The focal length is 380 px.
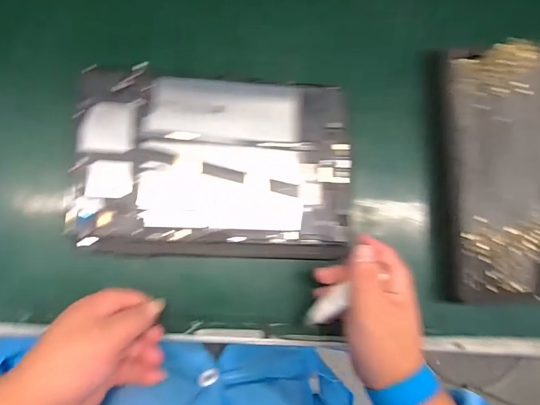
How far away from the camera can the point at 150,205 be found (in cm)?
32.0

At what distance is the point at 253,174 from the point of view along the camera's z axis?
34.0 centimetres

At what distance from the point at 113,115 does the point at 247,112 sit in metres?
0.12

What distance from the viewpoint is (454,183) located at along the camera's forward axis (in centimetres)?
38.6

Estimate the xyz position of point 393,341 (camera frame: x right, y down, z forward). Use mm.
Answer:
(89, 103, 286)

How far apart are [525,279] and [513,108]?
0.16 m

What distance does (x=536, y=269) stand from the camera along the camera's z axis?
0.39 metres

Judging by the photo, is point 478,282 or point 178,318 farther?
point 478,282

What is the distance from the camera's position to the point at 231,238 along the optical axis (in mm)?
331

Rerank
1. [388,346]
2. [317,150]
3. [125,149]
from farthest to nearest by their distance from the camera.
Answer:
[317,150]
[125,149]
[388,346]

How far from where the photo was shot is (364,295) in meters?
0.29

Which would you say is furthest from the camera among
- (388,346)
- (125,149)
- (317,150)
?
(317,150)

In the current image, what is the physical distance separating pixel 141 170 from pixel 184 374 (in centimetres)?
19.3

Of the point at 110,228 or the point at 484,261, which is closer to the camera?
the point at 110,228

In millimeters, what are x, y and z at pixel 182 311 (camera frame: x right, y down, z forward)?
(-79, 98, 328)

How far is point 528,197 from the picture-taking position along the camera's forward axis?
38.4cm

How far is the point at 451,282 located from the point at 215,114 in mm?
273

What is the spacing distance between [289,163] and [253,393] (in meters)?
0.21

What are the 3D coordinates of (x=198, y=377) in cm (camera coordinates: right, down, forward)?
(-6.8, 16.4, 34.3)

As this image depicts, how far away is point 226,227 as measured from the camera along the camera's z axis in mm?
331

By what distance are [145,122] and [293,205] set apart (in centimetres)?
15.0

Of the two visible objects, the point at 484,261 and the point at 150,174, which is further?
the point at 484,261

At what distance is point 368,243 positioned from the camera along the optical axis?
0.30m
